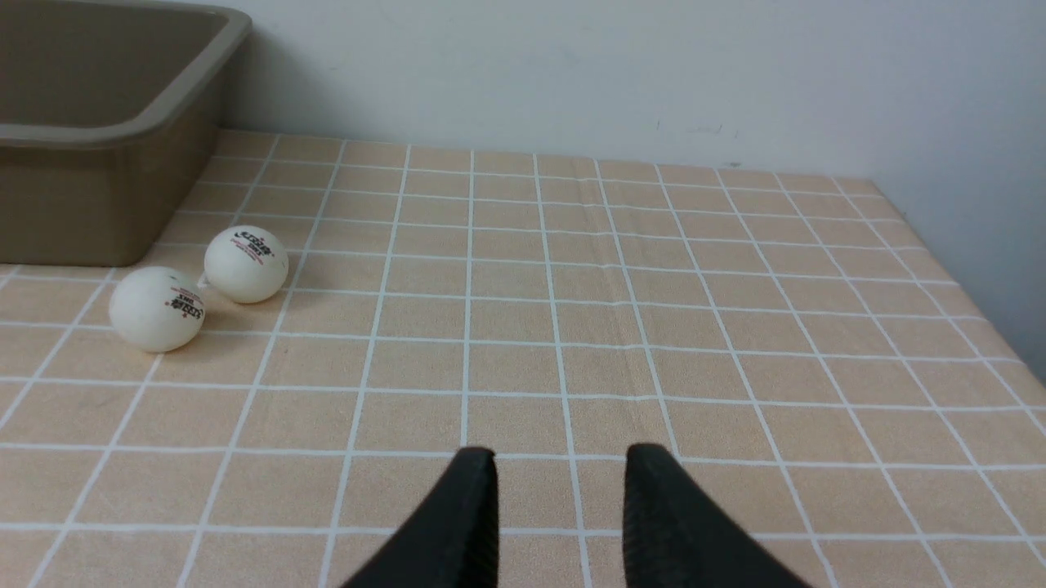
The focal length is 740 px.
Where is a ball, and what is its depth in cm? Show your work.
Position in the image: (245, 258)
Endpoints: (214, 239), (279, 288)
Size in pixels = √((279 − 214)² + (288 − 239)²) = 81 px
Actual size ≈ 3.9 cm
Depth = focal length × actual size ÷ size in pixels = 740 × 3.9 ÷ 81 = 35.6 cm
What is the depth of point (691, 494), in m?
0.10
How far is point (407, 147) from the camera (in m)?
0.57
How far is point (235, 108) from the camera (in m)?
0.56
